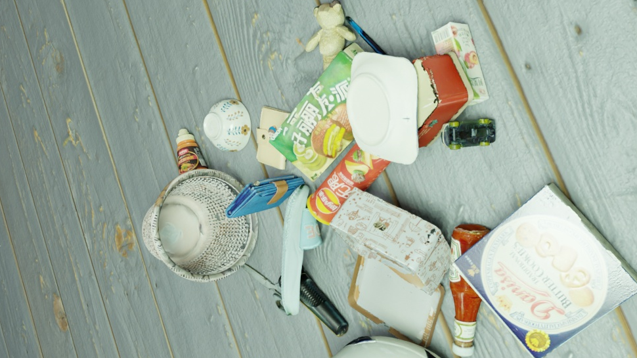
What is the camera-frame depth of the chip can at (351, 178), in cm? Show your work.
Opposite edges: (373, 155), (317, 220)
Actual size parallel to the image plane ≈ 15.0 cm
Apparent size = √((373 - 317)² + (220 - 155)²) = 86 px
Focal length ≈ 600 px
Depth = focal length × actual size / apparent size = 600 × 15.0 / 86 = 104.7 cm
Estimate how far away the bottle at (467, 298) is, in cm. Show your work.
Opposite edges: (472, 223), (456, 354)
Actual size parallel to the image plane ≈ 20.6 cm
Apparent size = √((472 - 456)² + (354 - 223)²) = 132 px
Depth = focal length × actual size / apparent size = 600 × 20.6 / 132 = 93.6 cm
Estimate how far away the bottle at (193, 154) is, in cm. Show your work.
Opposite edges: (183, 128), (192, 170)
Actual size parallel to the image plane ≈ 9.8 cm
Apparent size = √((192 - 183)² + (170 - 128)²) = 43 px
Depth = focal length × actual size / apparent size = 600 × 9.8 / 43 = 136.7 cm
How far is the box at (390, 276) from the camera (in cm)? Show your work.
Opposite edges: (330, 221), (444, 275)
Actual size parallel to the image plane ≈ 21.1 cm
Apparent size = √((444 - 330)² + (275 - 221)²) = 126 px
Depth = focal length × actual size / apparent size = 600 × 21.1 / 126 = 100.5 cm
